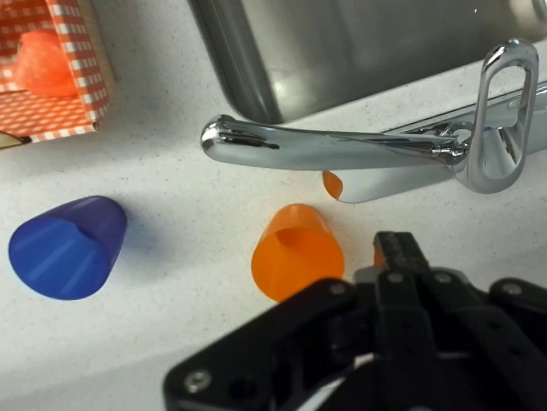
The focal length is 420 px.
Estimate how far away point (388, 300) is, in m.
0.112
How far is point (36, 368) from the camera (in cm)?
47.5
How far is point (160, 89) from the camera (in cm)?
36.4
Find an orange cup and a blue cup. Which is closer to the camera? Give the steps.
Orange cup: pixel (297, 257), depth ≈ 37.3 cm
Blue cup: pixel (62, 257), depth ≈ 33.5 cm
Compare the depths: 33.5 < 37.3
Closer to the camera: blue cup
